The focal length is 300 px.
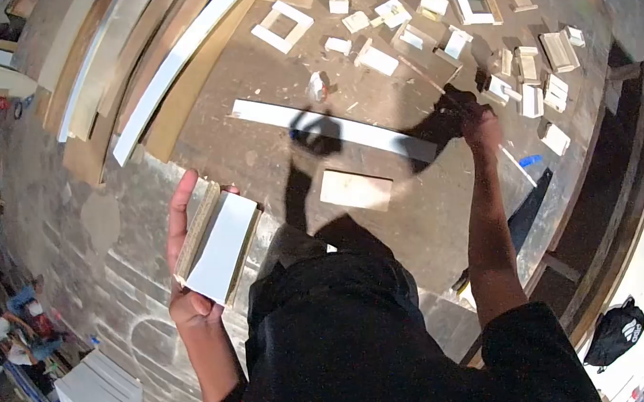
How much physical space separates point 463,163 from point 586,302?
2.646 ft

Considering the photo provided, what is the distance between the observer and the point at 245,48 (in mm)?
623

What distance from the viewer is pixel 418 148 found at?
0.619 metres

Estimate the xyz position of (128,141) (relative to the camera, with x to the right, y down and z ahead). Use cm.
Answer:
(-50.3, -15.8, 63.9)

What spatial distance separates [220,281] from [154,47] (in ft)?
2.349

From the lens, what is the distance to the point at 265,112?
2.104 feet

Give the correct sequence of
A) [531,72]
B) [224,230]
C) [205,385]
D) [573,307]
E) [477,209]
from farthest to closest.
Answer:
1. [573,307]
2. [531,72]
3. [477,209]
4. [205,385]
5. [224,230]

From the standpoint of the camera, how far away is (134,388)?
120.1 cm

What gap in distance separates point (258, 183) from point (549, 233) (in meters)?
0.747

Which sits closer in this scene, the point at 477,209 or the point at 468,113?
the point at 477,209

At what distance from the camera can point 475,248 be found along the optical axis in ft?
1.434

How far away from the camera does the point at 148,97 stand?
0.626 metres

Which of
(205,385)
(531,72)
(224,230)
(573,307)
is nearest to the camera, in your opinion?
(224,230)

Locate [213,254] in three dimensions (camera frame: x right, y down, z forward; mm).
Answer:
(-89, 43, 231)

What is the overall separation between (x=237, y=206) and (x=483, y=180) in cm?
44.0

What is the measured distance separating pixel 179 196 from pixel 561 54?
88.9 centimetres

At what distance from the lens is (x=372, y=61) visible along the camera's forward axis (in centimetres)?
59.7

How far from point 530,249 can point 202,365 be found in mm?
750

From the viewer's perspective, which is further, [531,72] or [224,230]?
[531,72]

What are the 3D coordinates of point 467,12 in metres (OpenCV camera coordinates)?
(0.344, -0.464, 0.547)

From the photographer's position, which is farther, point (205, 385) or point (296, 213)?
point (296, 213)

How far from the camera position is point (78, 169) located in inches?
25.89

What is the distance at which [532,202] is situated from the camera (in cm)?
59.8
